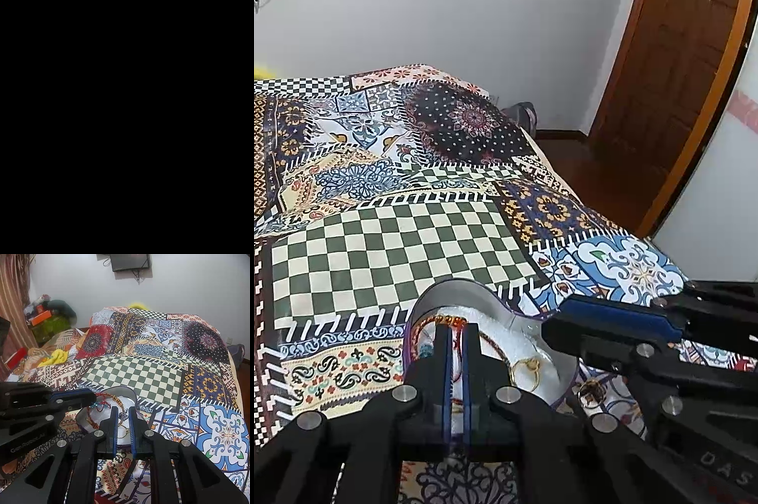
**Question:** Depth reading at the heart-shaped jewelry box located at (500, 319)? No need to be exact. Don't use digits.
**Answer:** nineteen centimetres

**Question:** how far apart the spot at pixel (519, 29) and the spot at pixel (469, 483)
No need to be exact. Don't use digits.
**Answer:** one hundred seventy-six centimetres

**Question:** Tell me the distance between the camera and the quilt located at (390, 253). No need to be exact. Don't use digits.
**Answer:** twenty-two centimetres

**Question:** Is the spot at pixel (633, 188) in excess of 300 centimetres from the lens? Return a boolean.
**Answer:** false

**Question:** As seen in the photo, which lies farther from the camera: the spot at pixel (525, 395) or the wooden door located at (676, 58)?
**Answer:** the wooden door located at (676, 58)

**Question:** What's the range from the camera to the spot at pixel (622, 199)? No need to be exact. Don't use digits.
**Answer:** one hundred eighty-one centimetres

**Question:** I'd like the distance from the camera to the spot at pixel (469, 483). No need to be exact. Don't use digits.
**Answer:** twelve centimetres

